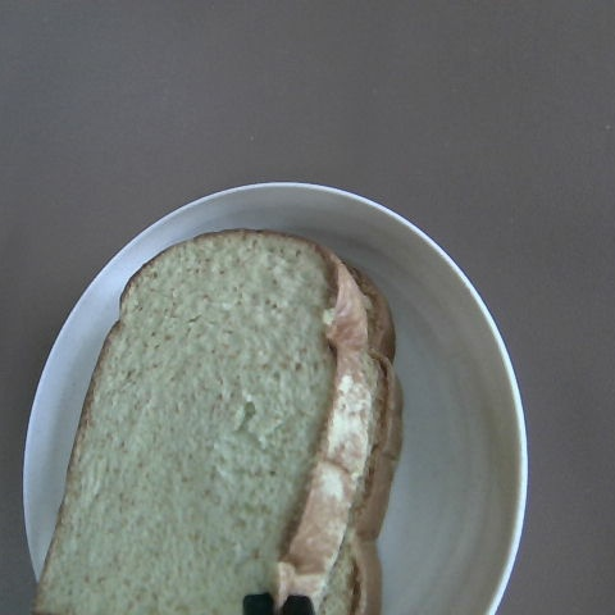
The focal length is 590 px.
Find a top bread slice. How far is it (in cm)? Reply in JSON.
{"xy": [196, 500], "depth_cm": 18.0}
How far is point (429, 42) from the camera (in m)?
0.244
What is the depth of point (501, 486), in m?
0.178
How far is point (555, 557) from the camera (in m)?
0.178
